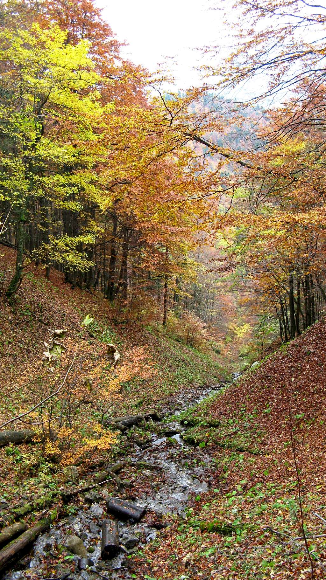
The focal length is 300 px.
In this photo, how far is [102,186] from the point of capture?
14.9 m

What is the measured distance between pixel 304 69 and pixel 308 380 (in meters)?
7.73

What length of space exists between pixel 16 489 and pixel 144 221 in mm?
11485

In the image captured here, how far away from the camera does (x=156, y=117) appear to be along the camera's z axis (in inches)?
215

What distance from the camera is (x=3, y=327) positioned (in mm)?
10477

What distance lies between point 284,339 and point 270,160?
12994mm

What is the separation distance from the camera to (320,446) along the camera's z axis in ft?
20.0

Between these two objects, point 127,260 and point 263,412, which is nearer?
point 263,412

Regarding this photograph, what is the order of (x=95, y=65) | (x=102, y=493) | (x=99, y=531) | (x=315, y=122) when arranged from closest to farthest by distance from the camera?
1. (x=99, y=531)
2. (x=102, y=493)
3. (x=315, y=122)
4. (x=95, y=65)

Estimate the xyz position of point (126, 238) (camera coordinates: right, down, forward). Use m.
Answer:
(-2.08, -2.99, 17.45)

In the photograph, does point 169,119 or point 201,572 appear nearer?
point 201,572

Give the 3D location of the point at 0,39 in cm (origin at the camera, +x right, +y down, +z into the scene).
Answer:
(-665, -1030, 1246)

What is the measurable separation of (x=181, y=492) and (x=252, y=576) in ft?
11.2

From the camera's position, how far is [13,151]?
1512 centimetres

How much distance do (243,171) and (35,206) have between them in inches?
632

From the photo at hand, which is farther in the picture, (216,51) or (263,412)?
(263,412)

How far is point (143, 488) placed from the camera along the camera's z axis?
7012mm

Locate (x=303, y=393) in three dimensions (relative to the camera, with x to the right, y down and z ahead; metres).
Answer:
(3.92, 2.91, 8.49)

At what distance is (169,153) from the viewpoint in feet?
21.4

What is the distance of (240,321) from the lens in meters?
33.6

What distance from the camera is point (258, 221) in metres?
6.69

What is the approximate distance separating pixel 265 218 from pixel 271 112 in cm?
243

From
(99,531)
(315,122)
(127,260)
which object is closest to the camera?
(99,531)
